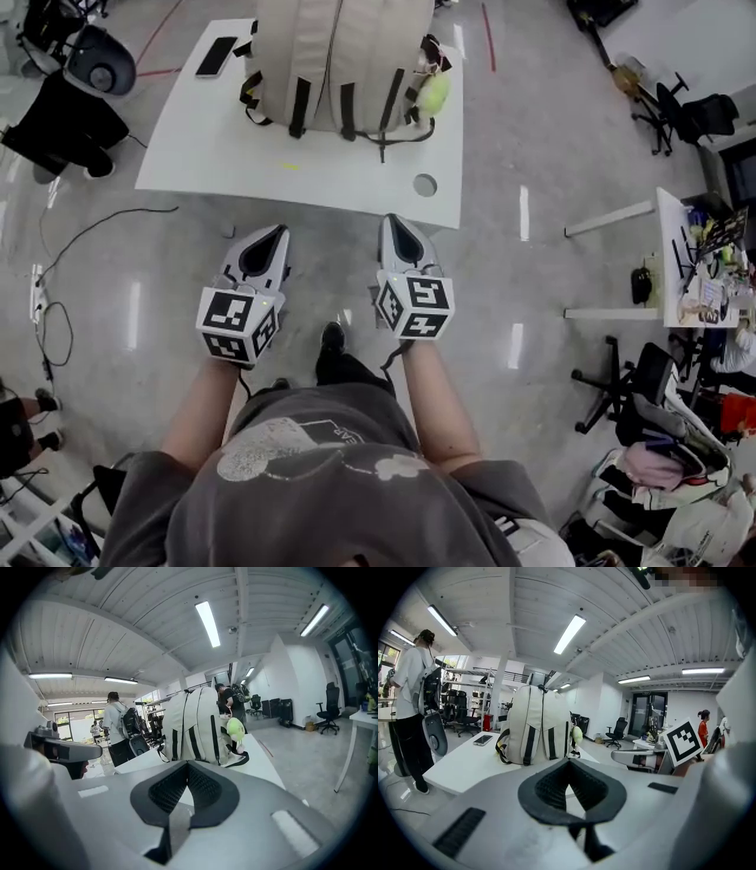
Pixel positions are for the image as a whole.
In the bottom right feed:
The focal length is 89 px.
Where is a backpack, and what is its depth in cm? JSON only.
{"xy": [534, 724], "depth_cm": 37.3}
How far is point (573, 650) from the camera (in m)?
2.385
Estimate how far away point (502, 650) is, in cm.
234.2
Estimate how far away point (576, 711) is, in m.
4.518
